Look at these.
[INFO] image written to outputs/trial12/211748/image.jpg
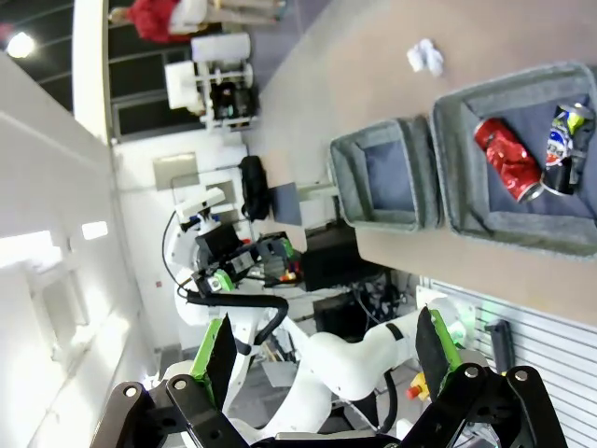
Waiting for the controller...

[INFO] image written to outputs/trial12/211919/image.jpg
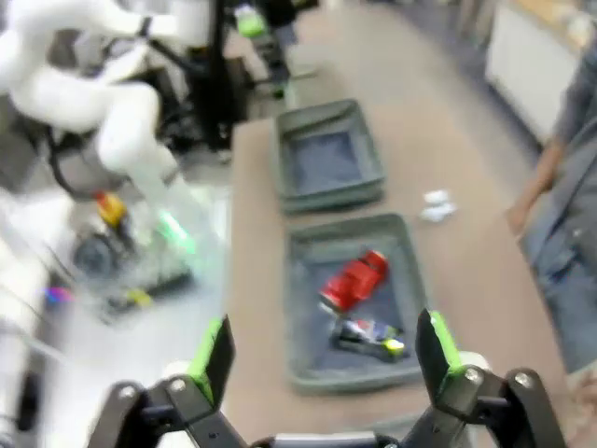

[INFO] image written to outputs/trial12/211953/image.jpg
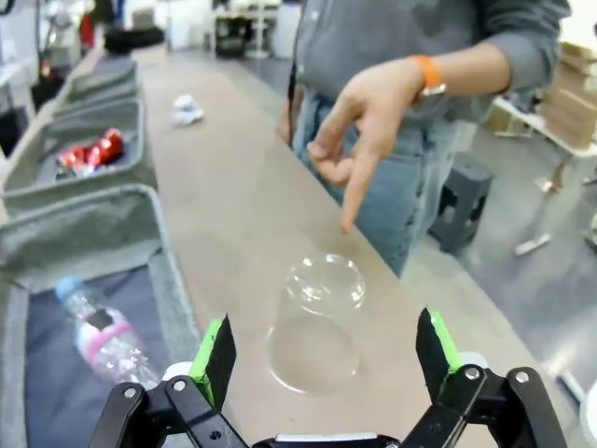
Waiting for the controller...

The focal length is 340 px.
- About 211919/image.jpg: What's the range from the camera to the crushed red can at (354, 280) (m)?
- 0.56 metres
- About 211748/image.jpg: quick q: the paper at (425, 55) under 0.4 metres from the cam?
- no
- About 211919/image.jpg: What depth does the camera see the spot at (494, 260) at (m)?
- 0.59 metres
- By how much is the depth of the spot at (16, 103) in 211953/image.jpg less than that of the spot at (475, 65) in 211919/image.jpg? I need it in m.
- 0.75 metres
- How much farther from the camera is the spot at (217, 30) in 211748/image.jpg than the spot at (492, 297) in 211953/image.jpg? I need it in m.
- 3.05 metres
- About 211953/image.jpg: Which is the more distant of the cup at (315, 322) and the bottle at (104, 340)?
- the cup
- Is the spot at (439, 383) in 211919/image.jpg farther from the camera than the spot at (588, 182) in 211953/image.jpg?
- no
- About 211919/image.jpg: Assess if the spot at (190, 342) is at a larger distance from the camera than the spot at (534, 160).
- no
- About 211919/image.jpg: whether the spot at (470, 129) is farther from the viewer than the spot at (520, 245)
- yes
